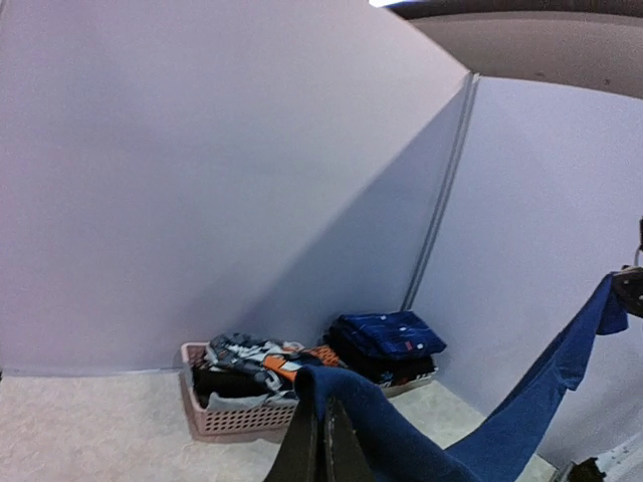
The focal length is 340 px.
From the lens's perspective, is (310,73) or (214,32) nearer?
(214,32)

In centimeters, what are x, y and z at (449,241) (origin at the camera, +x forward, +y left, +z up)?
(102.4, -41.0, -1.7)

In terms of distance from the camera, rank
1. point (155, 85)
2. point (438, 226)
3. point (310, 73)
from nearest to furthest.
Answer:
point (155, 85) → point (310, 73) → point (438, 226)

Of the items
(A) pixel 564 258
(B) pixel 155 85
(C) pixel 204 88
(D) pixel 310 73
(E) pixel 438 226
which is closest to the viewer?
(B) pixel 155 85

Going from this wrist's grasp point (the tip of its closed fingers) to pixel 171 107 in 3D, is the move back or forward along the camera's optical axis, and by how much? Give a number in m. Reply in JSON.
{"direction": "forward", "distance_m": 0.454}

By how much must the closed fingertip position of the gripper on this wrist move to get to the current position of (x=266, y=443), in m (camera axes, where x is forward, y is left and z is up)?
(0.489, 0.103, -0.353)

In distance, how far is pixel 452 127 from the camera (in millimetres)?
983

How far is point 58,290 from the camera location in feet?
1.71

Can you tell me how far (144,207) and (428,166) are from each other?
0.78m

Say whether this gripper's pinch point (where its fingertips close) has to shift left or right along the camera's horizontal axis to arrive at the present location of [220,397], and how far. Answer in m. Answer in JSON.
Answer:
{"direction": "left", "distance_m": 0.172}

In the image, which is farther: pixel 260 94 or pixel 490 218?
pixel 490 218

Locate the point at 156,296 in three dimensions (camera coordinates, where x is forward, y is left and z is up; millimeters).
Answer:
(646, 336, -125)

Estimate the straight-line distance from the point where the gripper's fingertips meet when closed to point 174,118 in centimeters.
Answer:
59.3

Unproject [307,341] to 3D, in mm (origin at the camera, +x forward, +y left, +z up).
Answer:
(938, 31, -299)

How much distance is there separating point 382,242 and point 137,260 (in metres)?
0.65

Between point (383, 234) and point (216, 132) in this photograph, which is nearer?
point (216, 132)

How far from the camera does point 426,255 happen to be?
3.558ft

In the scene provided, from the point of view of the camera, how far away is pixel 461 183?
99.9cm

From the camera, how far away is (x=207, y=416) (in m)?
0.53

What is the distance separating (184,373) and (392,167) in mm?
735

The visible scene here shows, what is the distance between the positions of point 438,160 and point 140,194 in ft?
2.71

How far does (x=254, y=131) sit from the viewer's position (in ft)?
2.13

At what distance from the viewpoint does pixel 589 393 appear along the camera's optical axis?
60.8cm

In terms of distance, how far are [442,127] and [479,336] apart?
638 mm

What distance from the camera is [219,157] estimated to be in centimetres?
63.0

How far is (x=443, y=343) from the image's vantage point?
36.31 inches

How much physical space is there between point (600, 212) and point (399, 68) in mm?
632
